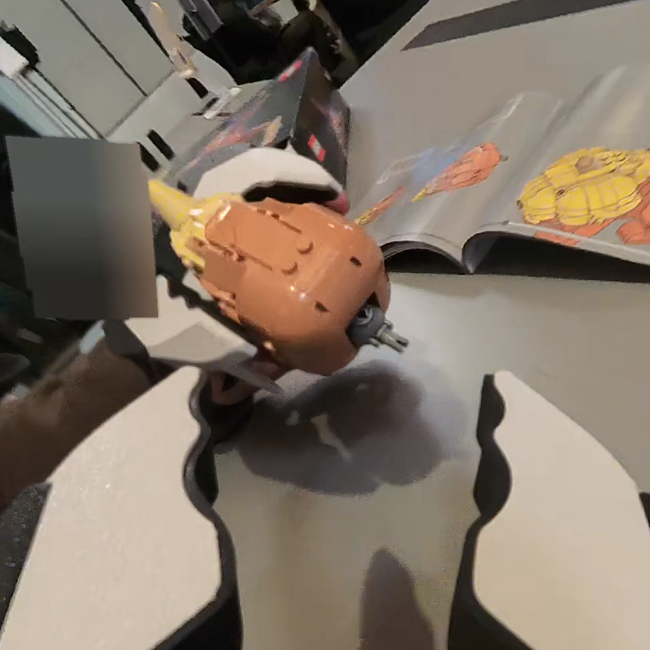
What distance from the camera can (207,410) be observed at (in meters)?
0.12

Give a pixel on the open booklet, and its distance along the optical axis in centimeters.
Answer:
(619, 203), 25.2 centimeters

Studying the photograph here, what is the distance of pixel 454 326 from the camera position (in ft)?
0.97

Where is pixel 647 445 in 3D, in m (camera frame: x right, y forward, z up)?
(0.112, 0.183, -0.043)

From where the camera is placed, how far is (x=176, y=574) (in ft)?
0.23

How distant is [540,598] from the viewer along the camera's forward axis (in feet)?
0.22

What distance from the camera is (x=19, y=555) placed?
0.246 ft

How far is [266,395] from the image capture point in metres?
0.37

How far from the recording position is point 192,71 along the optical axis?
228.2cm

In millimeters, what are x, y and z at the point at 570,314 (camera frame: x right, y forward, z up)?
(112, 249, 2)

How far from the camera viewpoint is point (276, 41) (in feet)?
13.80
